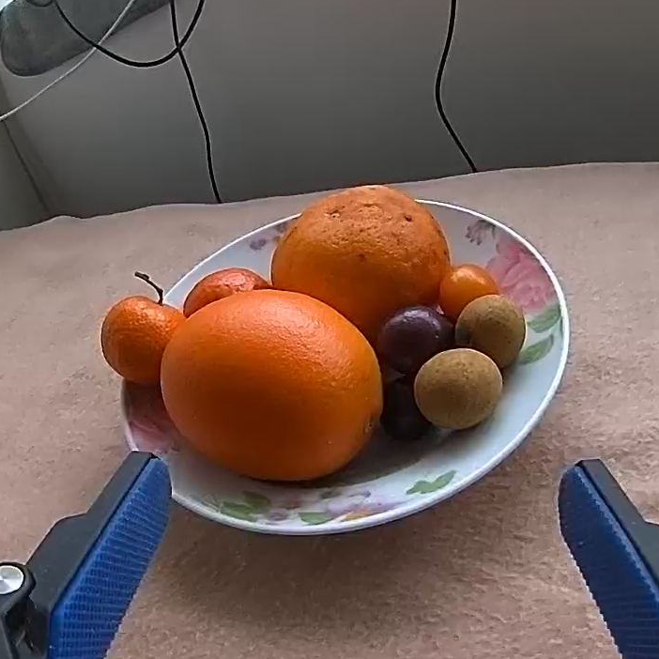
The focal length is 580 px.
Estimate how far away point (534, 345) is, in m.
0.201
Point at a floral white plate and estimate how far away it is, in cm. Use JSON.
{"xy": [390, 481], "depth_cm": 17.7}
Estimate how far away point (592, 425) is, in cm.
19.6
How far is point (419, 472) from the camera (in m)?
0.175
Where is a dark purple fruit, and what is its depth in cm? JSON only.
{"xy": [401, 413], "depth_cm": 19.6}
